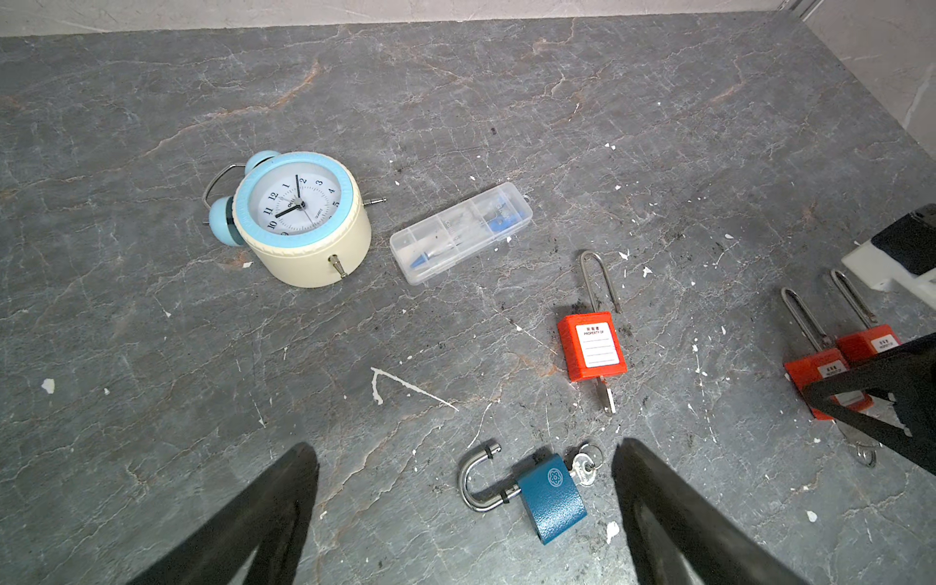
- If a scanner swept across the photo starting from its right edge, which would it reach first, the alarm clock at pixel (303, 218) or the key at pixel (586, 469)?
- the key
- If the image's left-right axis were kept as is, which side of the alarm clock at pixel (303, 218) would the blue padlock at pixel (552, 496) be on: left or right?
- right
